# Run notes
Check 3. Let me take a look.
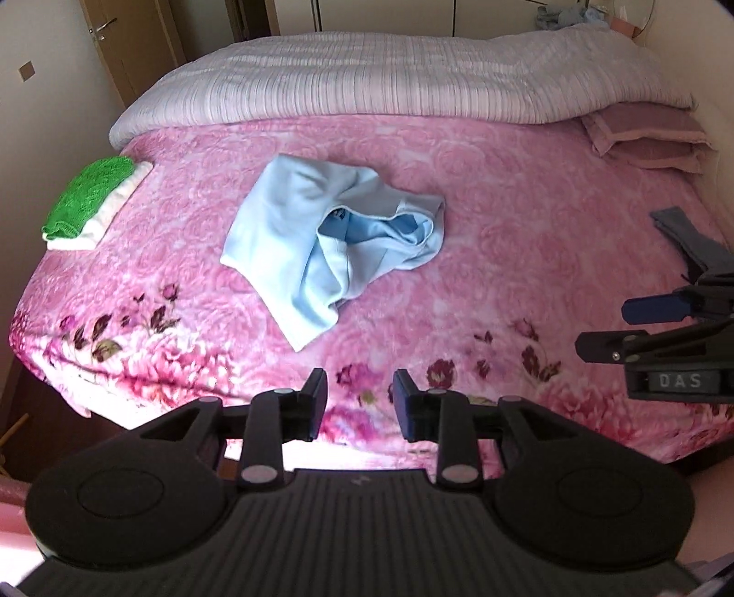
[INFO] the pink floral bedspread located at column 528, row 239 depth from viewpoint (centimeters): 61
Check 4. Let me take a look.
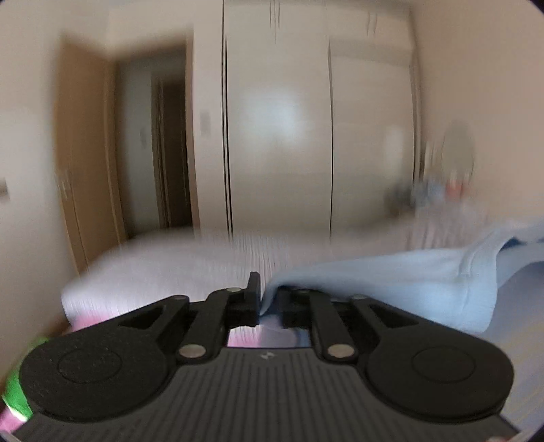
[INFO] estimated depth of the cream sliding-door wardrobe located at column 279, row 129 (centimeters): 183
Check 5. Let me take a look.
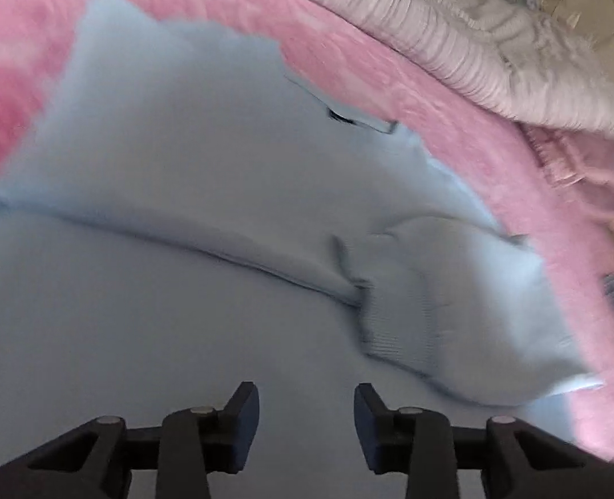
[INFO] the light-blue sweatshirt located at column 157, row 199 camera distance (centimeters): 21
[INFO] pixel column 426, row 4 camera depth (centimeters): 57
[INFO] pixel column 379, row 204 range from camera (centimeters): 34
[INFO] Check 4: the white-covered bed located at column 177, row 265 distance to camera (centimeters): 97
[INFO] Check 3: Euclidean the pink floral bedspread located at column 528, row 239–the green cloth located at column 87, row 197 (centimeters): 104
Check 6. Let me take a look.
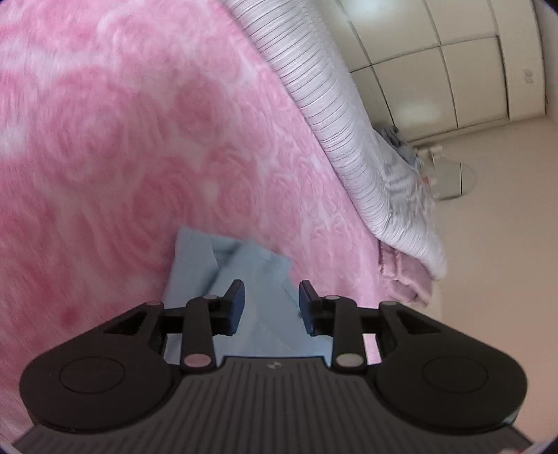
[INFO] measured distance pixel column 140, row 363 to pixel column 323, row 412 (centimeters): 5
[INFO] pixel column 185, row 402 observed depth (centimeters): 4
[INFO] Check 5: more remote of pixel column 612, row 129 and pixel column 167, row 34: pixel column 612, row 129
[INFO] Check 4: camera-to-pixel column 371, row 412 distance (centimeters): 4
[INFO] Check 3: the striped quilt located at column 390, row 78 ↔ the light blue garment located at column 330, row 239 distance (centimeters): 62
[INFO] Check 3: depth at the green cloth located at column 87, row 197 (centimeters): 64
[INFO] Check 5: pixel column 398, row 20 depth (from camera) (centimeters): 56
